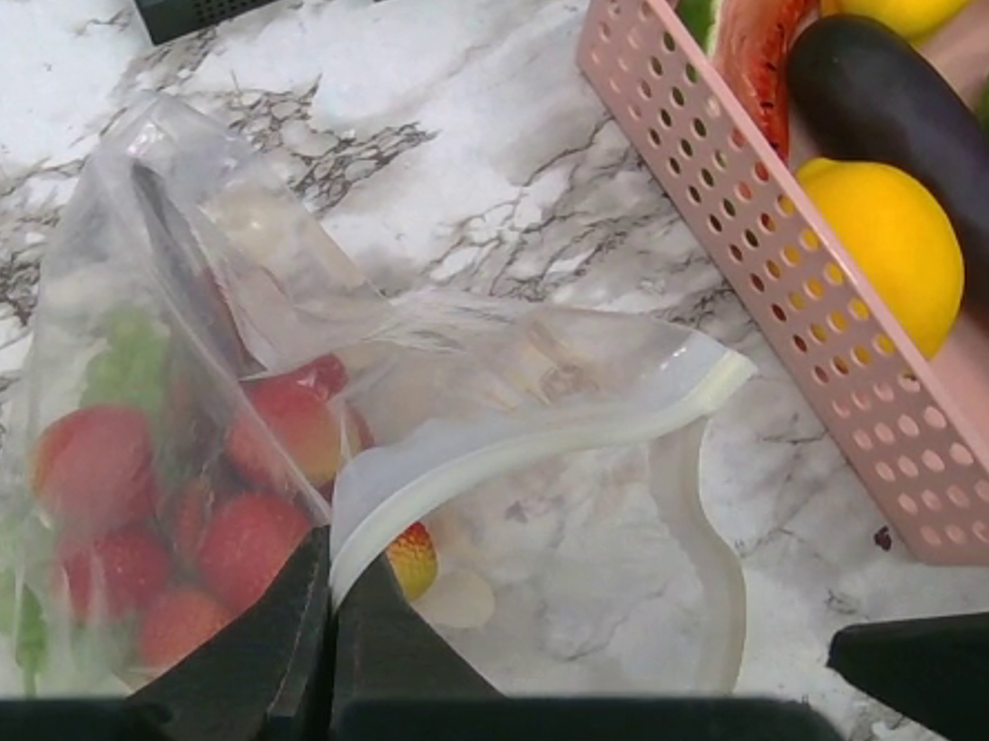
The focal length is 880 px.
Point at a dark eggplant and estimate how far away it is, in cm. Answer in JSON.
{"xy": [874, 103], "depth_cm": 34.4}
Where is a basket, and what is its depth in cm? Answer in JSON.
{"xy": [967, 443], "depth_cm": 28.1}
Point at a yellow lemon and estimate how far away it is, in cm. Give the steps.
Pixel: (883, 216)
Edges: (846, 163), (955, 314)
Apparent size = √((955 - 846)² + (314 - 163)²) = 186 px
Physical size ≈ 7.0 cm
Distance from the camera = focal length × physical size / apparent size = 880 × 7.0 / 186 = 33.1 cm
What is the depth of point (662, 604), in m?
0.351
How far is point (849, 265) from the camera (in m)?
0.289
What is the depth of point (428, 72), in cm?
39.2
